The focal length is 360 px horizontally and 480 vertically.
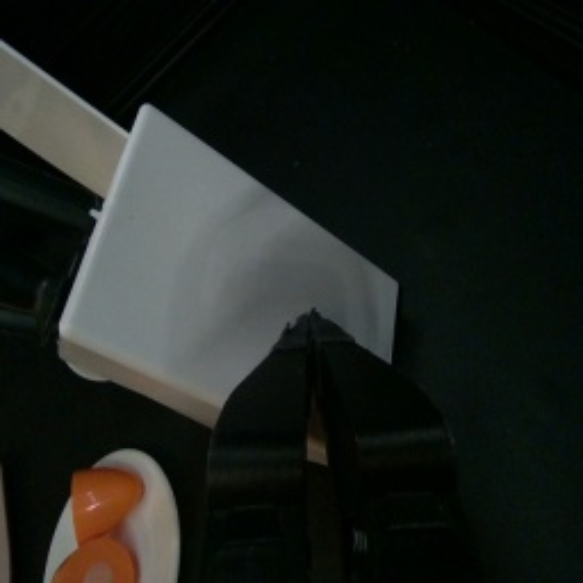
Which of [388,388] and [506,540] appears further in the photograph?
[506,540]

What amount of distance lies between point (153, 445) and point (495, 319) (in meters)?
0.243

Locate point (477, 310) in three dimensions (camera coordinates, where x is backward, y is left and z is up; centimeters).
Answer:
(-20.8, -10.7, -0.9)

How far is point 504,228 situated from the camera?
21.9 centimetres

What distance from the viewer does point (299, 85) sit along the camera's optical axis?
1.076 feet

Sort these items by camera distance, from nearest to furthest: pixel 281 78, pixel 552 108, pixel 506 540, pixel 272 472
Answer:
pixel 272 472 → pixel 506 540 → pixel 552 108 → pixel 281 78

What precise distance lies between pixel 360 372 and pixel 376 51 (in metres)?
0.280

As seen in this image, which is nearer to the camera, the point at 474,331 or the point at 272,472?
the point at 272,472

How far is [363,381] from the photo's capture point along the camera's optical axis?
3.61 inches

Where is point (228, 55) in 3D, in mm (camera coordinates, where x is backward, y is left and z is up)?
(-383, 70, 189)

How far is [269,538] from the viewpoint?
6.9 centimetres

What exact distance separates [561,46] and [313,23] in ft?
0.696

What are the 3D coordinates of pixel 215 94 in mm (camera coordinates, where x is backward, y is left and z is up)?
(-367, 81, 151)

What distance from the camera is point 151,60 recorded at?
410 mm

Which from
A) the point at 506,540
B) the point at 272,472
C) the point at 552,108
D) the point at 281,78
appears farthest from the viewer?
the point at 281,78

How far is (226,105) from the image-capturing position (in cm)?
35.4

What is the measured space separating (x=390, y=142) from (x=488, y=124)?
2.63 inches

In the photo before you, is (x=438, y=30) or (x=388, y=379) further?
(x=438, y=30)

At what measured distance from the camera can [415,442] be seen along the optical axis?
0.073 m

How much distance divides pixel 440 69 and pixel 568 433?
8.33 inches

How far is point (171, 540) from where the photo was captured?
21.9cm

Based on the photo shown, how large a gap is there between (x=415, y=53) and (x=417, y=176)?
9.7 centimetres

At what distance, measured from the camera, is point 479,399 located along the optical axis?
0.629ft
